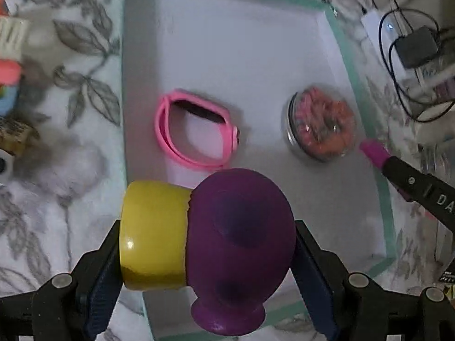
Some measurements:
### Compared with the yellow cap at (x=153, y=235), does the pink watch need the focus ring turned more toward minimum focus?
No

### With col = int(2 * x / width), which index would the yellow cap at (x=153, y=235) get, column 1 or column 0?
Column 0

### Suppose a radar at the camera lens pinged once. Would the echo off the pink watch arrive after the echo off the yellow cap at (x=153, y=235)?
Yes

